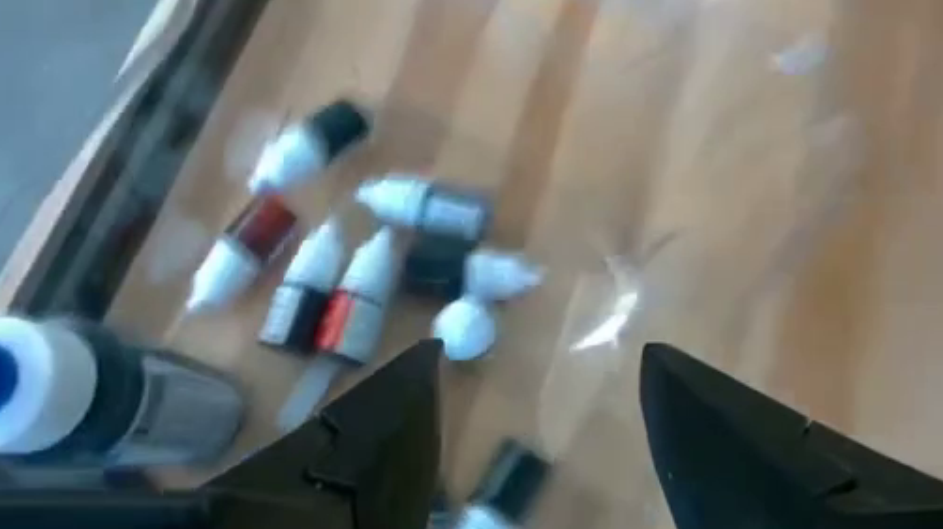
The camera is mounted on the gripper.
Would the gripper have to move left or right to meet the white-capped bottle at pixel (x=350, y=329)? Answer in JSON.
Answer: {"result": "left"}
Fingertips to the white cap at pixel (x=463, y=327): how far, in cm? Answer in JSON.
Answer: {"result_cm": 9.3}
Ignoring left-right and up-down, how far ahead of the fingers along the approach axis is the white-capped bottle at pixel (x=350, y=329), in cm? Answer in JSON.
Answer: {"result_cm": 8.3}
